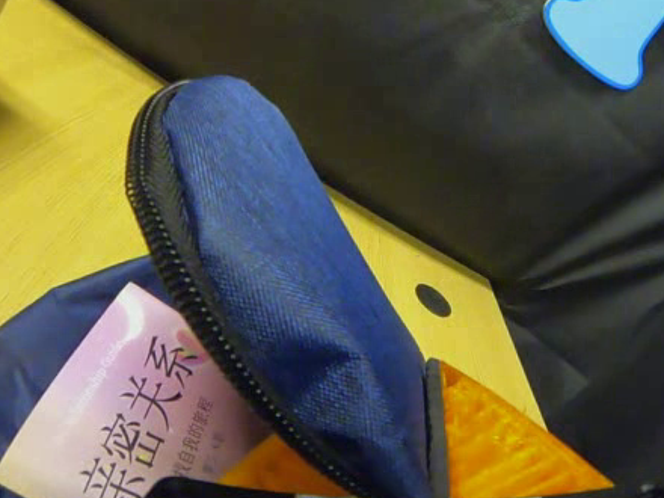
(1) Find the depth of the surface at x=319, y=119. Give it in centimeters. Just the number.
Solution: 50.9
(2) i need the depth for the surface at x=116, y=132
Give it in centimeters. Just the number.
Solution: 40.9
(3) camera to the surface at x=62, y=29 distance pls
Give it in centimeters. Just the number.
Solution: 44.6
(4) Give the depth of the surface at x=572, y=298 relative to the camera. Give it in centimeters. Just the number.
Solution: 67.2
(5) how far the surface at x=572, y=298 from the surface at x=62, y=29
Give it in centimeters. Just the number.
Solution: 81.4
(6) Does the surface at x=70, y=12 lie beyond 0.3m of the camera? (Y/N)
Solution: Y.
